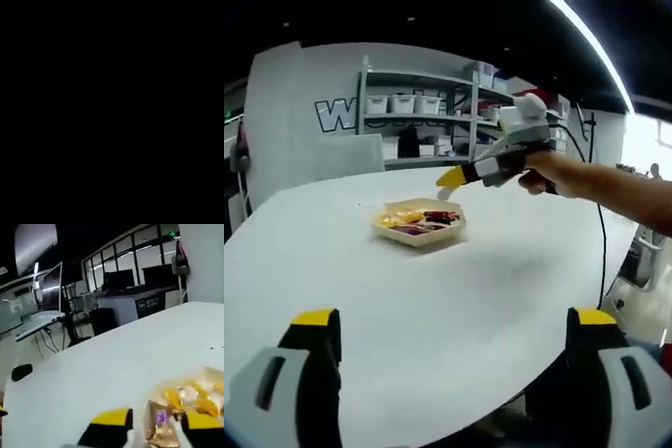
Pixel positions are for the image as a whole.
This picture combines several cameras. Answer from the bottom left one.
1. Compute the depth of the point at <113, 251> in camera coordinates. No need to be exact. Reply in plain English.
449 cm from the camera.
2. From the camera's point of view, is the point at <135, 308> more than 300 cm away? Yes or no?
No.
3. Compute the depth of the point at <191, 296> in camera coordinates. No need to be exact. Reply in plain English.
231 cm from the camera.
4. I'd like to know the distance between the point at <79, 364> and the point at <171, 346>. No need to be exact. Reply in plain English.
It's about 30 cm.
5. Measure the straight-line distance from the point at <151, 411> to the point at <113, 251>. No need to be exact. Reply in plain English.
Close to 507 cm.
